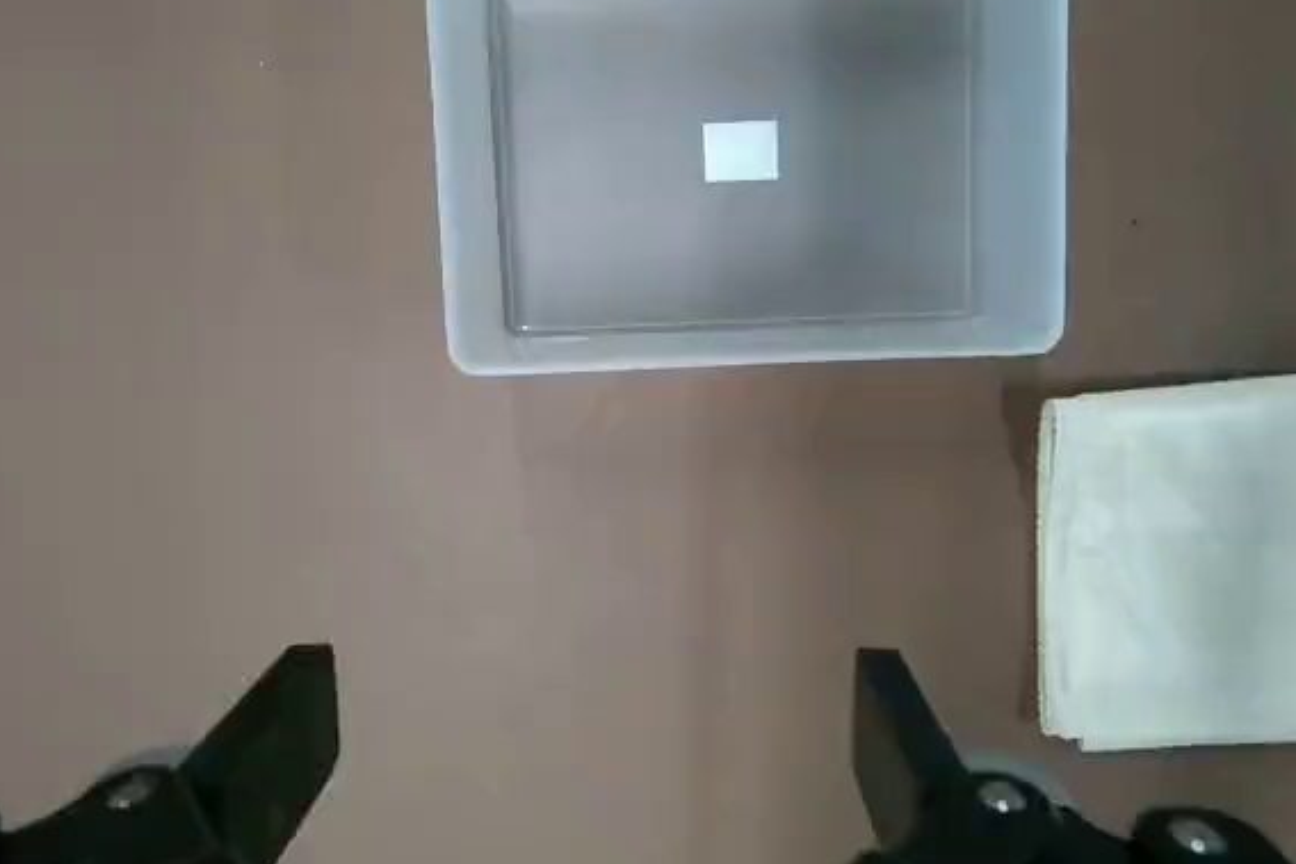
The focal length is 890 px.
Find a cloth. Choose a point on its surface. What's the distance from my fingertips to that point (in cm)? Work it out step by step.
Where the fingertips would meet: at (600, 662), depth ≈ 15.6 cm
Cloth: at (1203, 509), depth ≈ 56.4 cm
Forward = object depth - fingertip depth = 56.4 - 15.6 = 40.8 cm
Right of the fingertips ≈ 36.5 cm
Down from the fingertips ≈ 3.6 cm
Straight-line distance = √(forward² + right² + down²) = √(40.8² + 36.5² + 3.6²) = 54.9 cm
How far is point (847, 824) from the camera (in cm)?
60.1
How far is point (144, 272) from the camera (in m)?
0.572
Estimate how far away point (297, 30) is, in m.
0.553
